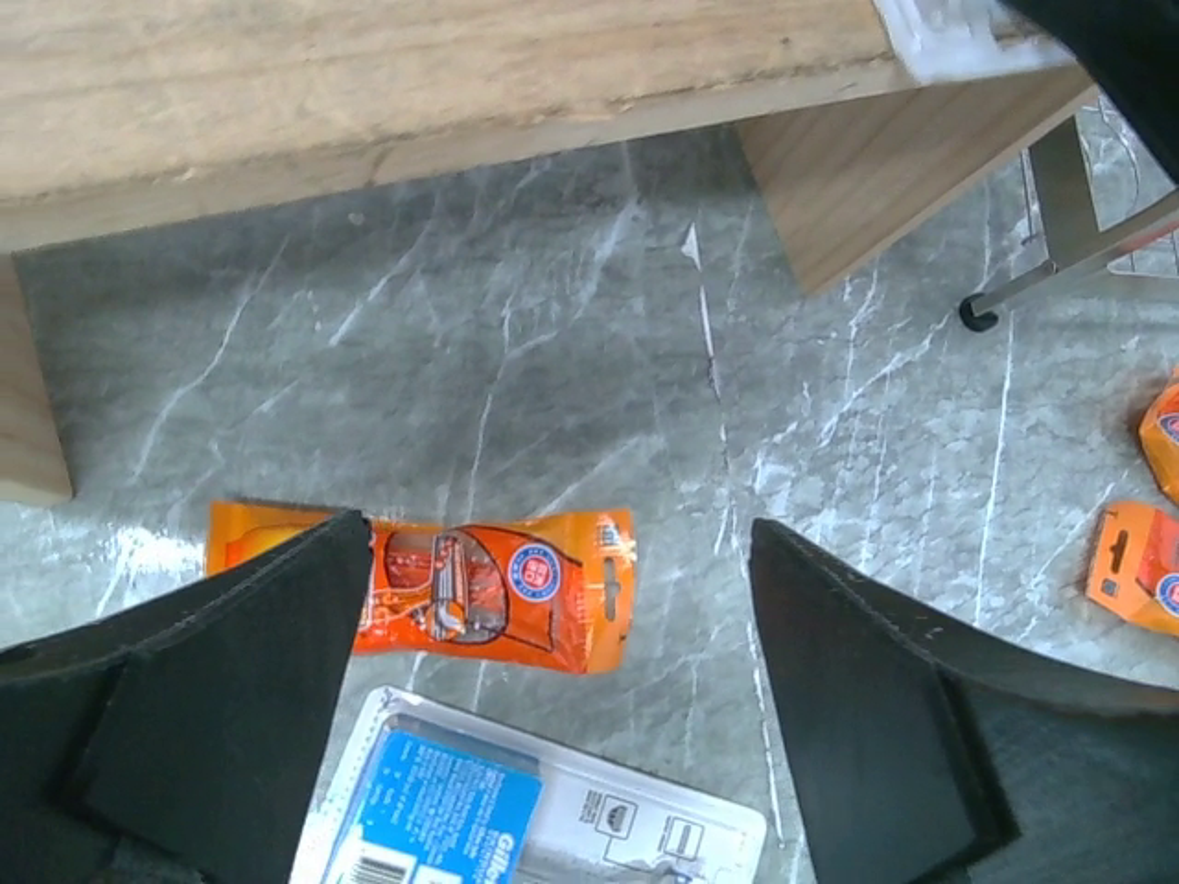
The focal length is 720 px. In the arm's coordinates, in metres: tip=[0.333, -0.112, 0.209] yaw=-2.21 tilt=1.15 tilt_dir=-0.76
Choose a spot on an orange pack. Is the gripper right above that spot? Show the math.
Orange pack: pixel (535, 593)
Spot straight below the gripper: (473, 582)
Offset right in the picture ~ 0.028 m
Offset up in the picture ~ -0.004 m
Picture right, in the arm's axes = (cos(yaw), sin(yaw)) = (cos(-2.21), sin(-2.21)) = (-0.597, -0.803)
Picture up, in the arm's axes = (-sin(yaw), cos(yaw)) = (0.803, -0.597)
Move = offset right * picture right + offset up * picture up = 0.028 * (-0.597, -0.803) + (-0.004) * (0.803, -0.597) = (-0.020, -0.020) m
Target = tip + move = (0.333, -0.112) + (-0.020, -0.020) = (0.313, -0.132) m
Distance to move = sqrt((-0.020)**2 + (-0.020)**2) = 0.028 m
Lined up (within 0.02 m)? 0.028 >= 0.02, so no
